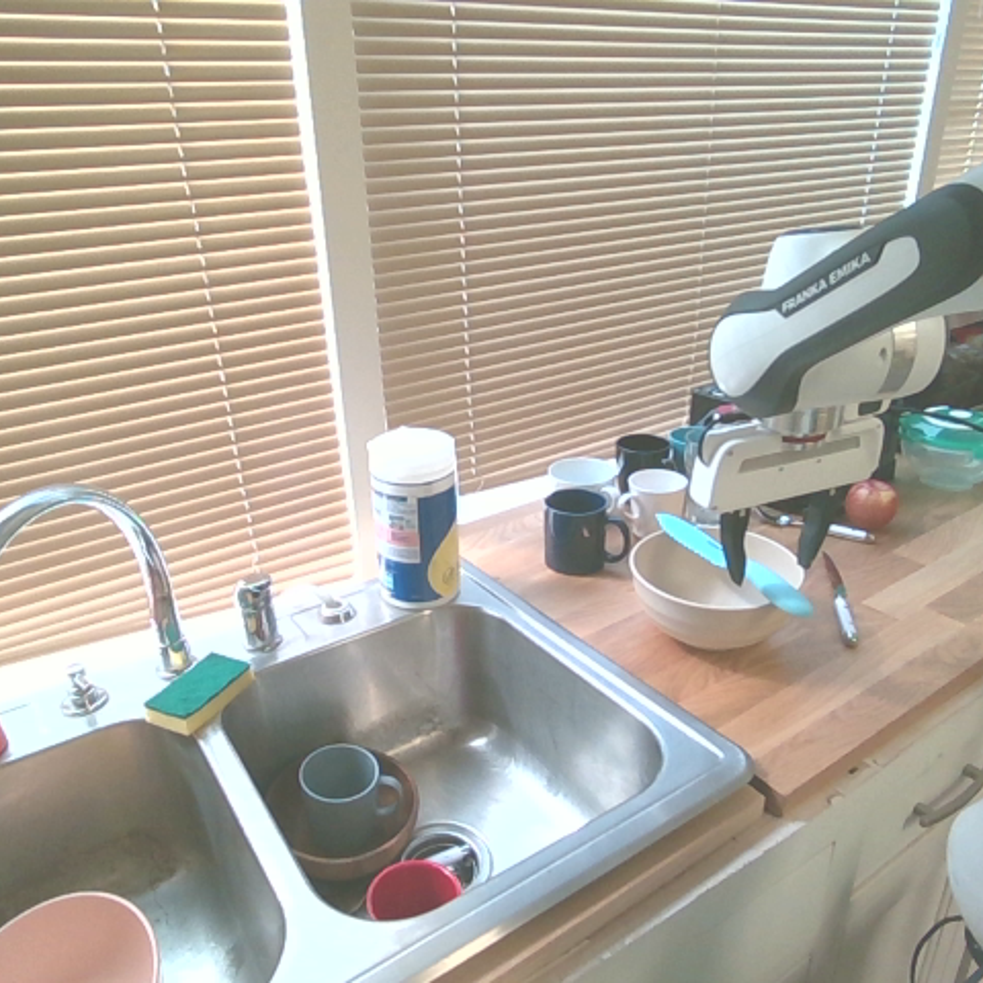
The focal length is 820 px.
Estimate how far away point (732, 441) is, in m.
0.752
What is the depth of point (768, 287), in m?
0.715
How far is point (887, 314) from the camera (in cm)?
50.2
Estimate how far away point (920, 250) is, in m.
0.472
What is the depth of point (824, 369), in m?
0.608
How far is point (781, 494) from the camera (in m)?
0.794
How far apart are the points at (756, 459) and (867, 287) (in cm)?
28.0
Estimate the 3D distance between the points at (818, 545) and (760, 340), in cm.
33.6
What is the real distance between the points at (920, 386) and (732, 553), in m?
0.248
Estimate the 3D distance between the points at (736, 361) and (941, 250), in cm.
17.6
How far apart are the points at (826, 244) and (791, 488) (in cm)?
23.6
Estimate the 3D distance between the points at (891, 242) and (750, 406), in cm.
16.8
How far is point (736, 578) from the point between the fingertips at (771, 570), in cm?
5.0
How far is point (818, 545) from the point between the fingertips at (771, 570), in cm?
5.3
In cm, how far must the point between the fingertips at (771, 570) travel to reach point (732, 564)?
5.6
